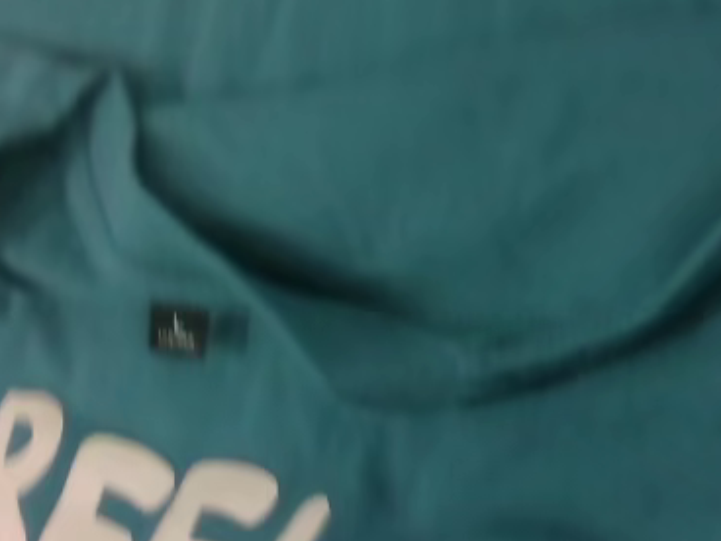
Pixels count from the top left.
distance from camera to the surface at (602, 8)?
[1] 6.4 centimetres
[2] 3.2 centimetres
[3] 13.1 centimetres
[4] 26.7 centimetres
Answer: 4
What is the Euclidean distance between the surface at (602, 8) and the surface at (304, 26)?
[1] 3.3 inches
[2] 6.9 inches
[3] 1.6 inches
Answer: 1
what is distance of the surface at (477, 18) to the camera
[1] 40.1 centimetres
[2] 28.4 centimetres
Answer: 2
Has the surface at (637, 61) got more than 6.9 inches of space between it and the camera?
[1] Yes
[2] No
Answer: 1
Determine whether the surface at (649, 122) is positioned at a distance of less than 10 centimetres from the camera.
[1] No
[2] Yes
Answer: 1
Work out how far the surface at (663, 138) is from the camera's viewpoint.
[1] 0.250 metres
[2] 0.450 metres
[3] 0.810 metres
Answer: 1
